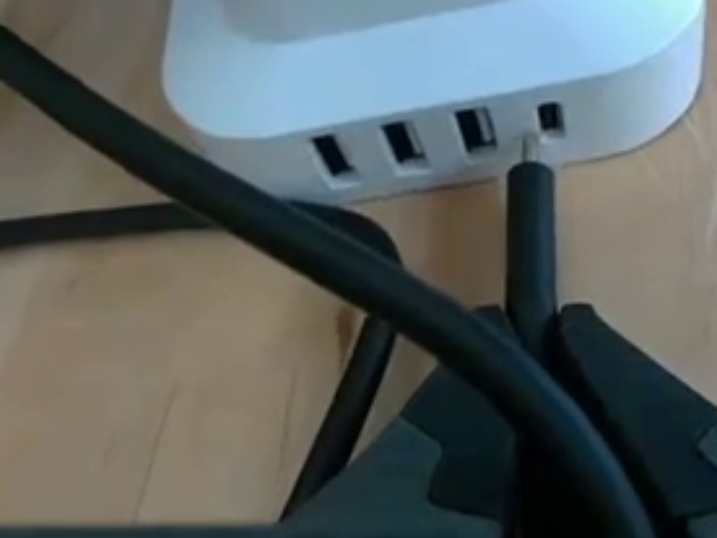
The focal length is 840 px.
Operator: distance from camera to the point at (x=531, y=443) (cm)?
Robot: 6.9 centimeters
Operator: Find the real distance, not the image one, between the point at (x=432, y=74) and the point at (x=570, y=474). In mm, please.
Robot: 64 millimeters
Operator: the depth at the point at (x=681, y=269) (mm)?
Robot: 113 millimeters
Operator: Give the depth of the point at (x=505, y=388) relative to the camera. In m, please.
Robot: 0.070 meters
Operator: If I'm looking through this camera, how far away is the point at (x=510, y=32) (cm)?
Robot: 11.2 centimeters
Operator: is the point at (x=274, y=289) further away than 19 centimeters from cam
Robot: No
